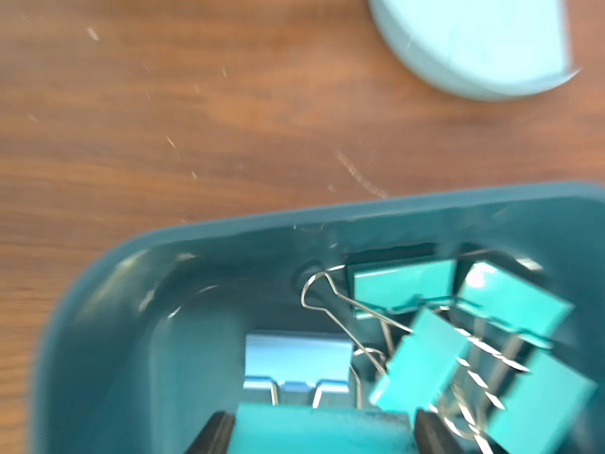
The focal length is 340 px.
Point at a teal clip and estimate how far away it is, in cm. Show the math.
Pixel: (549, 393)
Edge pixels: (509, 453), (567, 366)
Size in the image = √((567 - 509)² + (453 - 366)²) = 105 px
Real size ≈ 5.1 cm
Distance = focal length × real size / size in the image = 340 × 5.1 / 105 = 16.5 cm
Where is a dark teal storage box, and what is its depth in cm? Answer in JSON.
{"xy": [138, 369], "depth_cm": 15.2}
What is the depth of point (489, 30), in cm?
20.7
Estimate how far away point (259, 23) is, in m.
0.203
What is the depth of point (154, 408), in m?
0.159
